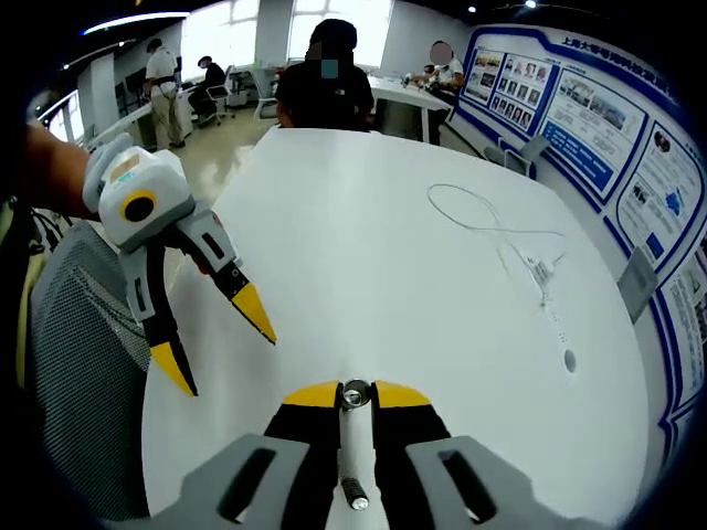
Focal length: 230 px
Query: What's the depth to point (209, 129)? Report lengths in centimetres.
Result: About 245.1 centimetres.
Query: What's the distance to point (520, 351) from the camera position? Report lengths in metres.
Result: About 0.251 metres.
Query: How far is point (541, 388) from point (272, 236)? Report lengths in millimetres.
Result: About 439 millimetres.
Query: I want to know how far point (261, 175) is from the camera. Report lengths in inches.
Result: About 15.9 inches.
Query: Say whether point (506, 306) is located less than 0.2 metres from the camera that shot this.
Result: No.
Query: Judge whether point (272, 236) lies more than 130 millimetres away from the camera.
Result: Yes.
